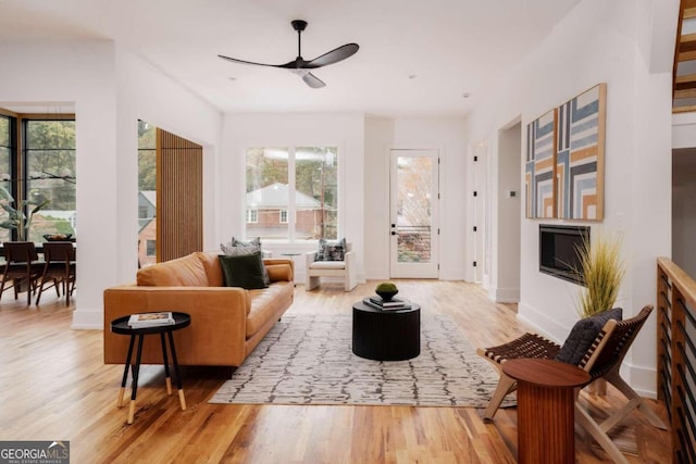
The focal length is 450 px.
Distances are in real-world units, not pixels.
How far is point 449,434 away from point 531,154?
3.30m

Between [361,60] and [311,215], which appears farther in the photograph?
[311,215]

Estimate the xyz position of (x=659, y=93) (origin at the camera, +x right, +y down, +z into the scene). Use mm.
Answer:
(1988, -881, 2840)

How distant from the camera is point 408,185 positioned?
8234mm

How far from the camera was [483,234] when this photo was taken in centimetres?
733

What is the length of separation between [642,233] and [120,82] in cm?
496

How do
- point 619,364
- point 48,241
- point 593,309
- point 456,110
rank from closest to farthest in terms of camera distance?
point 619,364 < point 593,309 < point 48,241 < point 456,110

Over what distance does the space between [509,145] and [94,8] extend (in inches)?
195

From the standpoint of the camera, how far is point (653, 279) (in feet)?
9.43

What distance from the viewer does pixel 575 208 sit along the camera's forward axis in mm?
3686

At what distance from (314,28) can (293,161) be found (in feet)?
12.6

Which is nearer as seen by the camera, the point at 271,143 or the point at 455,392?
the point at 455,392

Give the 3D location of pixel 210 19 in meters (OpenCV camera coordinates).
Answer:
(-1.26, -1.95, 4.08)

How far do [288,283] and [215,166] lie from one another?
377 centimetres

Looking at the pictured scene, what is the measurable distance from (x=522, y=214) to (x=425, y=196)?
3.30m

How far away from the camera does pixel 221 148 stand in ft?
26.3

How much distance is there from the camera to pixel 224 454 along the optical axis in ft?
7.16

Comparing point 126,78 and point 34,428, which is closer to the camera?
point 34,428

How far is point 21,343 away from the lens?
4.06m

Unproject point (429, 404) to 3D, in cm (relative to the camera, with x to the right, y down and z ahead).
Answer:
(50, 107, 275)

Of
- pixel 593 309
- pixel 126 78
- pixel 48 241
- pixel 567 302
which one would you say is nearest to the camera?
pixel 593 309

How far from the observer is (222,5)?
382 centimetres

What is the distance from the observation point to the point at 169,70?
555 centimetres
